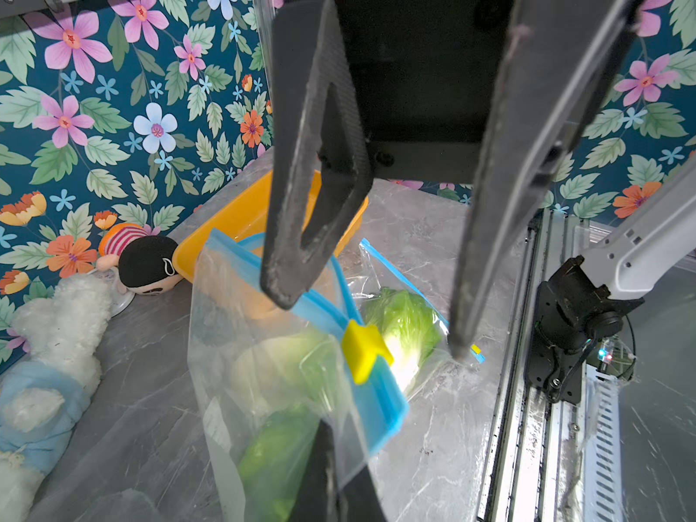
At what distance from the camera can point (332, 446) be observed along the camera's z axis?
0.077 m

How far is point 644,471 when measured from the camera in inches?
14.81

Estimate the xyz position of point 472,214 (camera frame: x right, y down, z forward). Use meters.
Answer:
(0.029, -0.010, 0.068)

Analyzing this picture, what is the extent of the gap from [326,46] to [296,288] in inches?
2.71

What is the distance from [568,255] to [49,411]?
33.33 inches

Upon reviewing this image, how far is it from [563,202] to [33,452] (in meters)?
0.971

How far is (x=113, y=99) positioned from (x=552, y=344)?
82.2 cm

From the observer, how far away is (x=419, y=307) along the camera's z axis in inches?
16.90

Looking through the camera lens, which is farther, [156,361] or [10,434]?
[156,361]

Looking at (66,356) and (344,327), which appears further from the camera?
(66,356)

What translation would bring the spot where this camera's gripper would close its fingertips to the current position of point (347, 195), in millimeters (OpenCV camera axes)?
(1, -77, 27)

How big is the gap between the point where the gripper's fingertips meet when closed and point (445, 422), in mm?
386

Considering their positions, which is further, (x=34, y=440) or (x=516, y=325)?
(x=516, y=325)

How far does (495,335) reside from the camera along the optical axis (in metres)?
0.497

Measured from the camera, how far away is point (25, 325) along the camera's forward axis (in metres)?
0.409

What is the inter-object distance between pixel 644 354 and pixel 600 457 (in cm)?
19.4

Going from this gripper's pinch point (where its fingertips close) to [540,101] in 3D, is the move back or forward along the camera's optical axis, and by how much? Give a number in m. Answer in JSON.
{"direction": "back", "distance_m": 0.036}

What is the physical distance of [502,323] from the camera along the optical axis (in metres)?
0.511

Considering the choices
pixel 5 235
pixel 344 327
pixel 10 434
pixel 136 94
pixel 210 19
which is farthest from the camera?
pixel 210 19

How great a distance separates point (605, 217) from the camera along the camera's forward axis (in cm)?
64.0

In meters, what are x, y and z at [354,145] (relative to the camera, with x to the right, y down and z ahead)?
(0.002, -0.042, 0.114)

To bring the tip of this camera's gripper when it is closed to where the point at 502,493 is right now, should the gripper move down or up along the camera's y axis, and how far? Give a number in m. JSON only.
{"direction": "down", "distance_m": 0.220}

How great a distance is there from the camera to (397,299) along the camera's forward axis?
42.6 centimetres

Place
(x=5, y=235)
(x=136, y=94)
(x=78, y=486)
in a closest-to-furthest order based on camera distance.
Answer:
(x=78, y=486) < (x=5, y=235) < (x=136, y=94)

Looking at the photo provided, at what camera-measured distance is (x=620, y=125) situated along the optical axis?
0.536 meters

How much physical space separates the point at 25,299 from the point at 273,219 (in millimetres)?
641

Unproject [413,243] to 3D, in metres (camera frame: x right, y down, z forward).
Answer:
(0.140, -0.035, 0.629)
